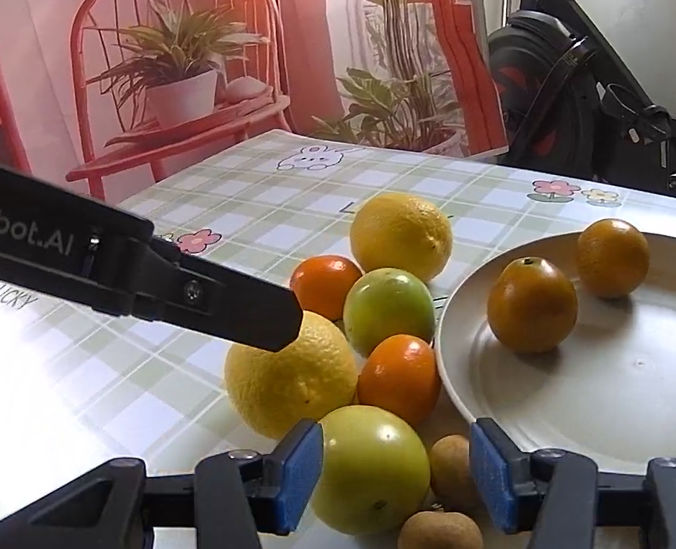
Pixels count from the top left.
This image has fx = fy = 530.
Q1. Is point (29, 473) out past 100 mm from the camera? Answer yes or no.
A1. Yes.

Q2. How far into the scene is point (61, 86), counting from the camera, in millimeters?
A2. 800

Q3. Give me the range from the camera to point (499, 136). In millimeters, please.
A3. 1238

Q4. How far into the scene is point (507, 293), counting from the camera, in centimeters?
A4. 23.5

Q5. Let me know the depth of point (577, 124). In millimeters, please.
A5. 1083

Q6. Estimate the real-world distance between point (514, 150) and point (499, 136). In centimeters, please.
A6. 5.7

